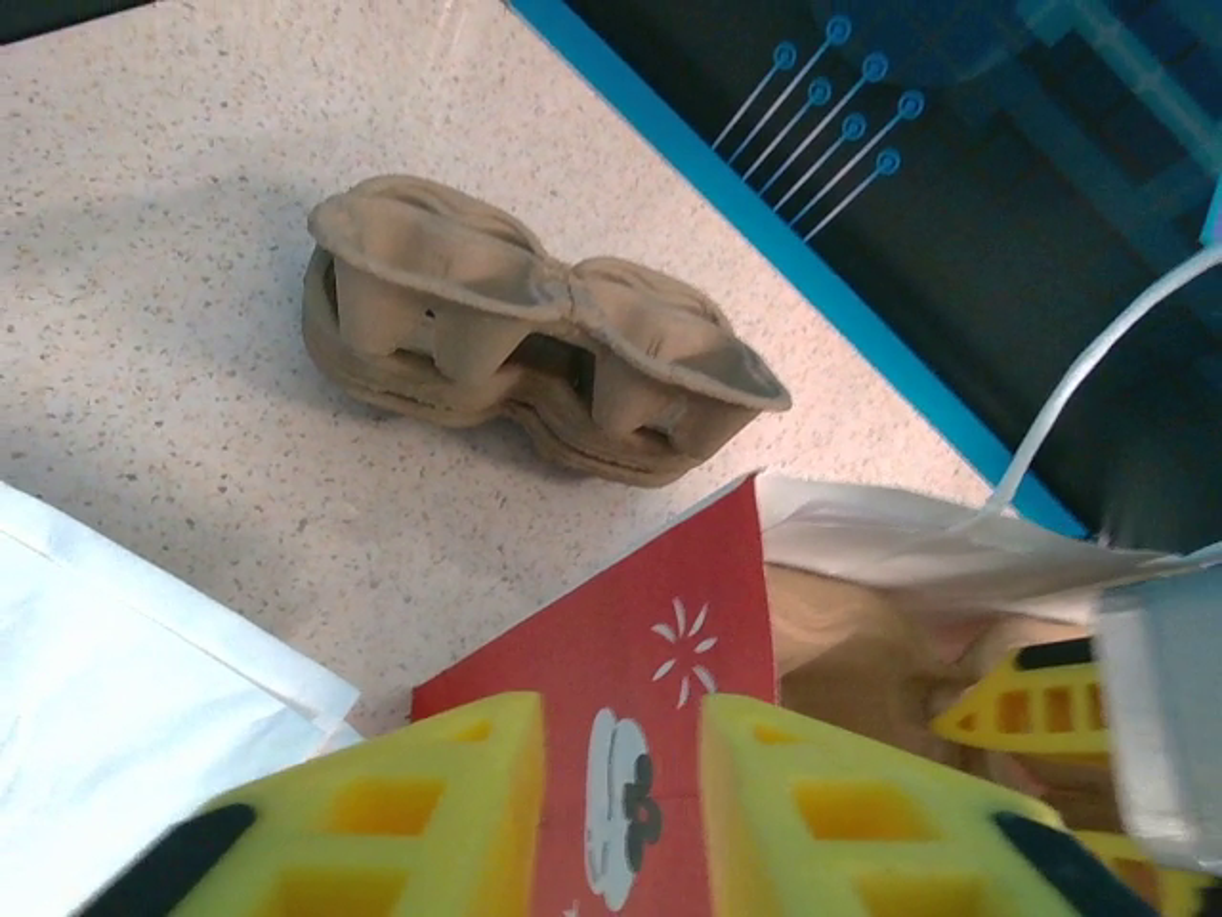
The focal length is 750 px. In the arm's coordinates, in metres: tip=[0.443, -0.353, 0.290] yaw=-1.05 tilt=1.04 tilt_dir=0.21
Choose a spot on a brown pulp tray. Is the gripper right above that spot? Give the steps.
Brown pulp tray: at (440, 314)
Where the gripper would land: (324, 810)
Gap right in the picture ≈ -0.004 m
Gap up in the picture ≈ 0.167 m
Picture right, in the arm's axes = (cos(yaw), sin(yaw)) = (cos(-1.05), sin(-1.05)) = (0.498, -0.867)
Picture up, in the arm's axes = (-sin(yaw), cos(yaw)) = (0.867, 0.498)
Move = gap right · picture right + gap up · picture up = -0.004 · (0.498, -0.867) + 0.167 · (0.867, 0.498) = (0.143, 0.087) m
Goal = tip + move = (0.443, -0.353) + (0.143, 0.087) = (0.586, -0.266) m
Distance to move = √(0.143² + 0.087²) = 0.167 m
Lined up (within 0.02 m)? 0.167 ≥ 0.02, so no
